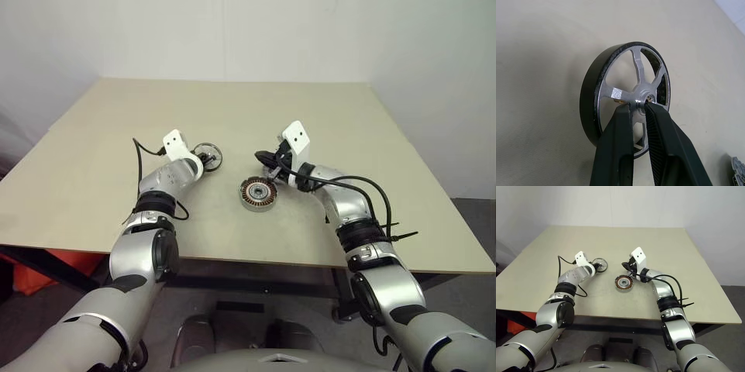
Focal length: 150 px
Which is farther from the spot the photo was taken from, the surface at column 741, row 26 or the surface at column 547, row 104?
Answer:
surface at column 741, row 26
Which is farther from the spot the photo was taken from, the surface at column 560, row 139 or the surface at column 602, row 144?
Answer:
surface at column 560, row 139
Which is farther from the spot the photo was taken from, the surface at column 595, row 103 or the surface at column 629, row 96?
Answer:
surface at column 629, row 96
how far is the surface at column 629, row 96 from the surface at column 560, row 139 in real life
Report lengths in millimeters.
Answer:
54
